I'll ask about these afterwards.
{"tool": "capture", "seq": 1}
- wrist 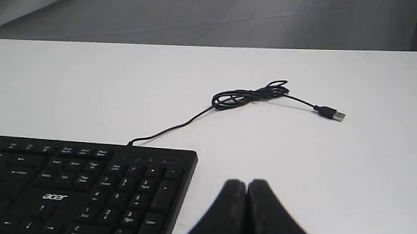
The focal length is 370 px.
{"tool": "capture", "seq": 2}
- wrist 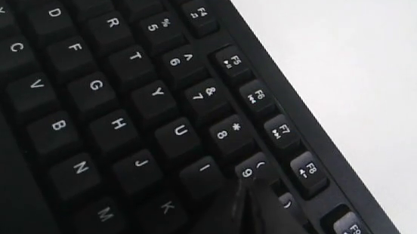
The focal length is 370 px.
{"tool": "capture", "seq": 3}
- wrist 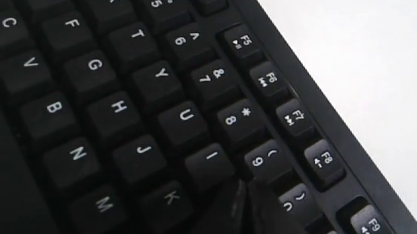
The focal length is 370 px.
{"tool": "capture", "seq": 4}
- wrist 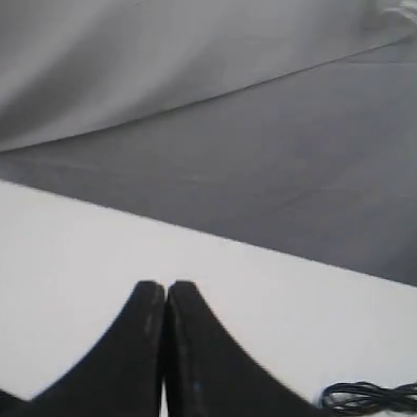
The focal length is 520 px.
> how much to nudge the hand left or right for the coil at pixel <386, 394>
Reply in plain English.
To be in line with the coil at pixel <386, 394>, the fingertips should slide 20 centimeters right.
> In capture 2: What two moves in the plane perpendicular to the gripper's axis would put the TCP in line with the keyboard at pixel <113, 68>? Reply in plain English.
Before approaching the keyboard at pixel <113, 68>, the arm must first move 5 centimeters left and 4 centimeters up.
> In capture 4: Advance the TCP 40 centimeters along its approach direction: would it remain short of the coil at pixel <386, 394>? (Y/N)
N
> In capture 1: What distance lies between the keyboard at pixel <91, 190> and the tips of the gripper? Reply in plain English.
Straight-line range from the fingertips to the keyboard at pixel <91, 190>: 27 centimeters.
